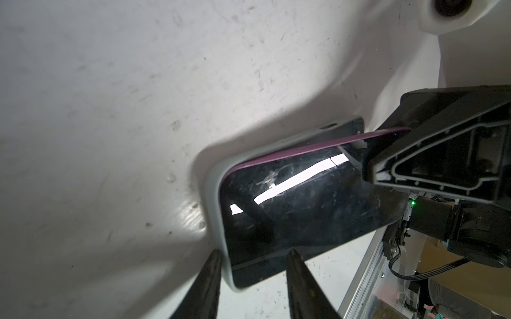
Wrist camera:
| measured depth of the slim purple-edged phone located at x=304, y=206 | 11.4 centimetres |
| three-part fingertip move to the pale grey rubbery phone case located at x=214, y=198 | Left by 1.8 centimetres, up by 3.2 centimetres, forward by 0.7 centimetres |
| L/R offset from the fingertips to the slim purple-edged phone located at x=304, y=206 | Right by 3.3 centimetres |
